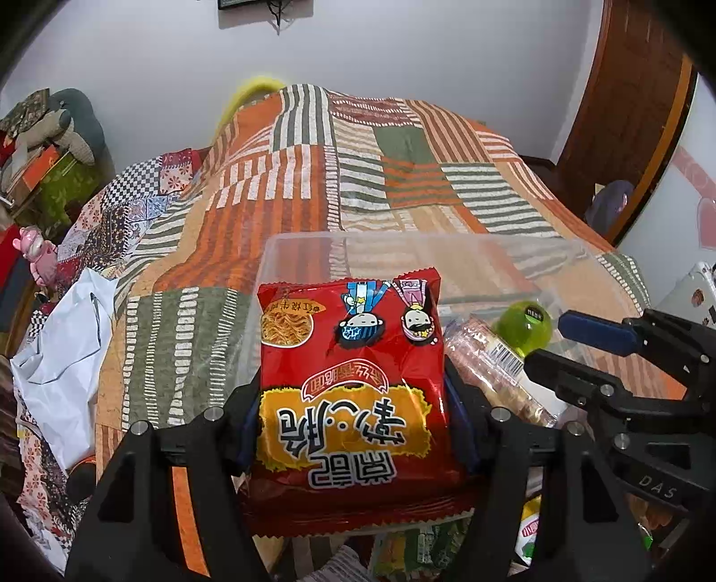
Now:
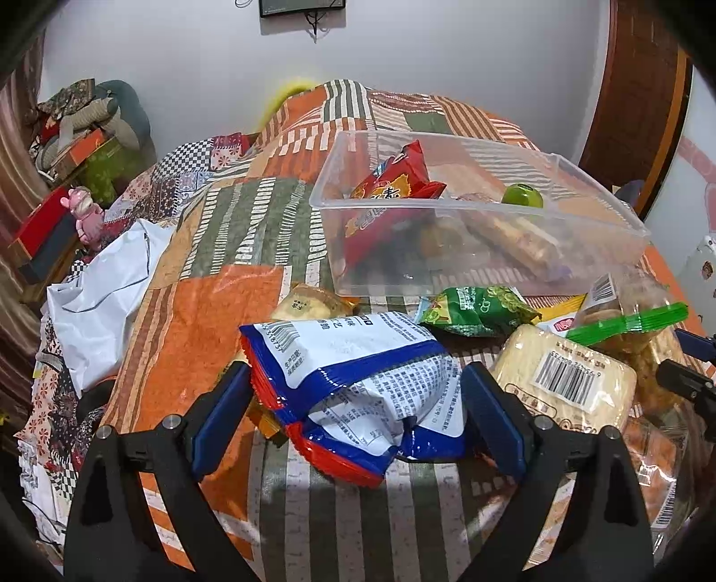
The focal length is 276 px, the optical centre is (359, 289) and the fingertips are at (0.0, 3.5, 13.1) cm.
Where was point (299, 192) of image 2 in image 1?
[229, 314]
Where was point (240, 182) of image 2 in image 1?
[160, 290]
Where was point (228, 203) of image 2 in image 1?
[149, 327]
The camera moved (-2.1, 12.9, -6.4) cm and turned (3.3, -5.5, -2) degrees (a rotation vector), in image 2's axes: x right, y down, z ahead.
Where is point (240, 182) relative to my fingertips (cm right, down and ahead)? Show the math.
In image 1: (160, 290)
Lens distortion: too large to triangulate
Depth ≈ 27.7 cm
Right of the camera ≈ -13.5 cm
Down from the camera ≈ -12.2 cm
Offset = (right, down, depth) - fingertips = (-13.5, -12.2, 27.7) - (0.0, 3.5, 13.1) = (-13.5, -15.7, 14.6) cm
If I closed now, would that point be between the fingertips? no
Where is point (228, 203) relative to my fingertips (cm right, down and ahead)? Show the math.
In image 1: (149, 327)
Lens distortion: too large to triangulate
Depth ≈ 26.2 cm
Right of the camera ≈ -14.0 cm
Down from the camera ≈ -9.2 cm
Offset = (right, down, depth) - fingertips = (-14.0, -9.2, 26.2) - (0.0, 3.5, 13.1) = (-14.0, -12.7, 13.1) cm
If I closed now, would that point be between the fingertips? no
